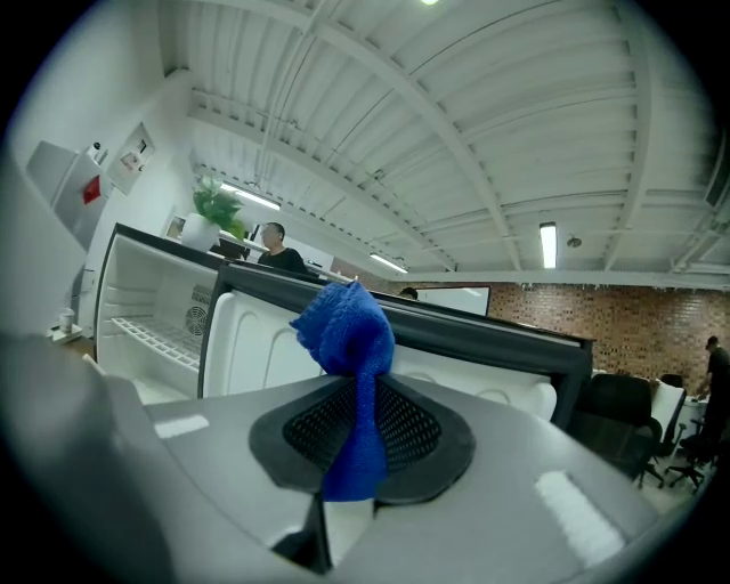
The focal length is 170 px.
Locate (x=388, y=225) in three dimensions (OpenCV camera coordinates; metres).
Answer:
(0.389, -1.199, 3.157)

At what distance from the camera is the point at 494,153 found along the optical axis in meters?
1.178

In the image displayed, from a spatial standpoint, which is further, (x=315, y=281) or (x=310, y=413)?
(x=315, y=281)

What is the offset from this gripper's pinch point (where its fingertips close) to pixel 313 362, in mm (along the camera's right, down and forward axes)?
(-42, 13, 36)

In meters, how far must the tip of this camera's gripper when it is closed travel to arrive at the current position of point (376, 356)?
0.019

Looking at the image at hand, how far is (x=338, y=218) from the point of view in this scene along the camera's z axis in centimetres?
340.2

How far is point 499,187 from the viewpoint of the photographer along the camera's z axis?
1.534 metres

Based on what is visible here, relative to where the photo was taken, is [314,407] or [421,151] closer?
[314,407]

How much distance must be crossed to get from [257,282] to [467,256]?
374.4 cm

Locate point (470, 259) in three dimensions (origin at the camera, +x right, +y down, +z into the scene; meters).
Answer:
(2.137, -0.598, 3.260)

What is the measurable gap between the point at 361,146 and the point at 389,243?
2421mm

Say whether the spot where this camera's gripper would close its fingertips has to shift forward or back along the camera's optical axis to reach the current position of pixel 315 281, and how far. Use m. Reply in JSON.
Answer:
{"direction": "forward", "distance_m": 0.044}

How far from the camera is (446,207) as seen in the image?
2.220 metres

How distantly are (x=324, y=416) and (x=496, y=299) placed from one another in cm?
399.7

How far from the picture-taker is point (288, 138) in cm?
162.6

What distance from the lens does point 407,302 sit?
12.6 cm

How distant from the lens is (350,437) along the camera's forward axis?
9.2 cm

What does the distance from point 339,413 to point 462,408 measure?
0.063 meters

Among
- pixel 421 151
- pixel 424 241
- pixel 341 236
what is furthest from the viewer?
pixel 341 236

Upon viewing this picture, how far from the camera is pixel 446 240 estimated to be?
2.986 meters

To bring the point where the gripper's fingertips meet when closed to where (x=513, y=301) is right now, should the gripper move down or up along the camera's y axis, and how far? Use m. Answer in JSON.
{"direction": "down", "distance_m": 0.210}

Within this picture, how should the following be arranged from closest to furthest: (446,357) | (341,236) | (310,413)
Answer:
(310,413) < (446,357) < (341,236)

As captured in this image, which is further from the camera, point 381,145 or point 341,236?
point 341,236

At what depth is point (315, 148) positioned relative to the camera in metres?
1.767

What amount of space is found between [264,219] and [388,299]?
4.457 m

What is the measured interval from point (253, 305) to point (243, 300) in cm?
2.0

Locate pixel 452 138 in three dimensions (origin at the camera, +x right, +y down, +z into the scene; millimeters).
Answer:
(721, -1281, 1108)
